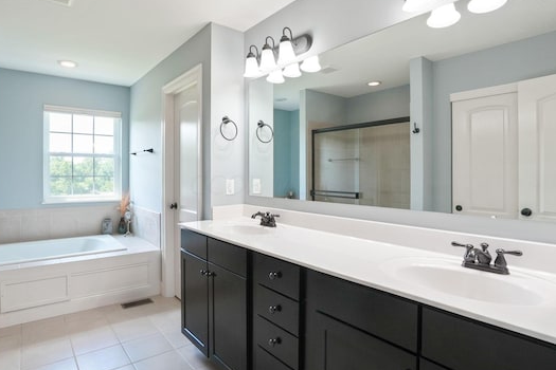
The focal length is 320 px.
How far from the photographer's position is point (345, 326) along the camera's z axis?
3.83 ft

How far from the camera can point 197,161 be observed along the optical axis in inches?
104

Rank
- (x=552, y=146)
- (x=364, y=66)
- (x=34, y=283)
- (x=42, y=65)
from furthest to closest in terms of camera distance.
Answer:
(x=42, y=65) > (x=34, y=283) > (x=364, y=66) > (x=552, y=146)

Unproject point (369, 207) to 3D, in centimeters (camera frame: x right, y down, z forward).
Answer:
(49, 12, 179)

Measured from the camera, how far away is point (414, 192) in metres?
1.59

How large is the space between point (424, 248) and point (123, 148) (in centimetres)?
382

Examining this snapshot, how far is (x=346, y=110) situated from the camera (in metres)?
1.86

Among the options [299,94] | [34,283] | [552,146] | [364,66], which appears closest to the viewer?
[552,146]

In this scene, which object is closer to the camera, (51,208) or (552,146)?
(552,146)

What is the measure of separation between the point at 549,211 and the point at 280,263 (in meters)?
1.02

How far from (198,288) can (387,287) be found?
4.41ft

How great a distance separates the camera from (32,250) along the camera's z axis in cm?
327

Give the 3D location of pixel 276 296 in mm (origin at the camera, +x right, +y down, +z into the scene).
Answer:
(-8, 505, 1451)

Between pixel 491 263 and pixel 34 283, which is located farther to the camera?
pixel 34 283

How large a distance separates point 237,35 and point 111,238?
2659 mm

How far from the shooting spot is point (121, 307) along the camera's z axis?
291 centimetres

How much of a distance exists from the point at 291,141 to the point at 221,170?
24.4 inches

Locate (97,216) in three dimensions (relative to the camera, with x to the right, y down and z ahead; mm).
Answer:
(-2270, 393, 3881)

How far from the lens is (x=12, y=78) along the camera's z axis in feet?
11.0

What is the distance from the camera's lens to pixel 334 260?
53.0 inches

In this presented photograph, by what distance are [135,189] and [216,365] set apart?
8.67 ft

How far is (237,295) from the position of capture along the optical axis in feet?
5.49
